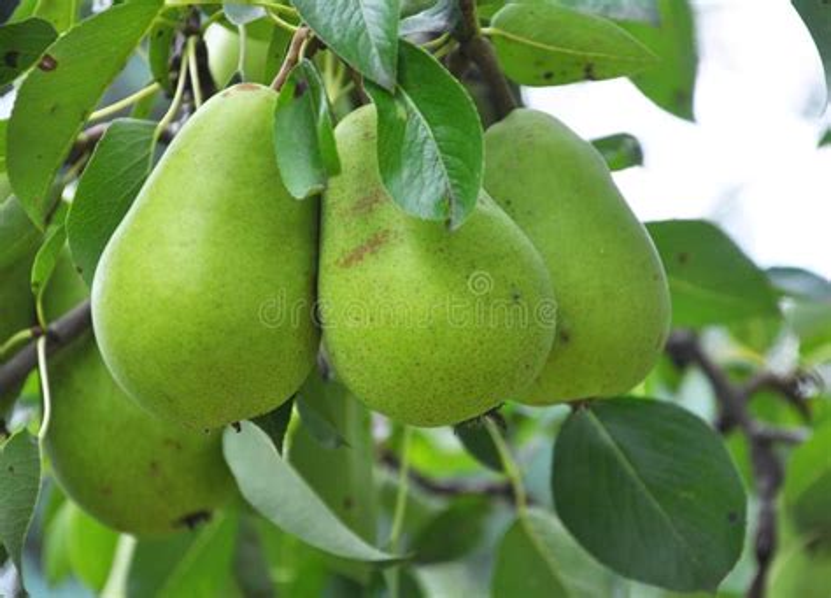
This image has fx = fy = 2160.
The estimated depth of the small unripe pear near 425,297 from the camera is 62.8 cm.
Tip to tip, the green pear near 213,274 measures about 10.3 cm.
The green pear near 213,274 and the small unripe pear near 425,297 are 6.3 cm apart.
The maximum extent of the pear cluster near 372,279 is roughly 16.9 cm.
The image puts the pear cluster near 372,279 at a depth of 63.5 cm.
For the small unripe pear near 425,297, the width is 6.7 cm.
